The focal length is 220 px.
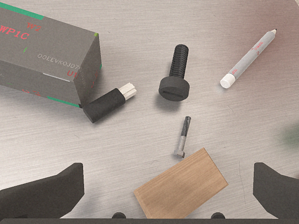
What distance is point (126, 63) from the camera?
242mm

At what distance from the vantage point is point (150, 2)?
28.8 cm

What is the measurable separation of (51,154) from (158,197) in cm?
9.8

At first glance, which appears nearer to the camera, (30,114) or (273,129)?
(30,114)

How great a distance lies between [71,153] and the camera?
0.195 meters

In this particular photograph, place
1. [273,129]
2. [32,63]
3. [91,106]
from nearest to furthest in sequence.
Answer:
[32,63] < [91,106] < [273,129]

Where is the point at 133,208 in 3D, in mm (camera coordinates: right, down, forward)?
(-13, 80, 183)

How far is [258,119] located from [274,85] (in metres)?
0.058

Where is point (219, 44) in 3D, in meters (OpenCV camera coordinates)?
(0.090, -0.087, 0.275)

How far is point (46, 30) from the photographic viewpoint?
0.186 m

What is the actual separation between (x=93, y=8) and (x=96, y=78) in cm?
9.9

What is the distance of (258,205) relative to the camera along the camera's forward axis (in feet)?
0.645

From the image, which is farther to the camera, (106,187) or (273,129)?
(273,129)

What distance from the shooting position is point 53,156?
0.192 metres

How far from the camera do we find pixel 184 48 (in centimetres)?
23.5

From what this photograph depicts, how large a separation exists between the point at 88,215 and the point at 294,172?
20.1cm

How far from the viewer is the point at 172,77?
0.208 meters

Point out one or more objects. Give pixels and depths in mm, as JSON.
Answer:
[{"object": "bolt", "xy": [183, 139], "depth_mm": 206}, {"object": "plug", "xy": [109, 102], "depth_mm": 206}, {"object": "block", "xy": [181, 187], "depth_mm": 174}, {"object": "box", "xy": [31, 52], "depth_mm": 176}, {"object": "marker", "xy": [247, 59], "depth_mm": 254}]
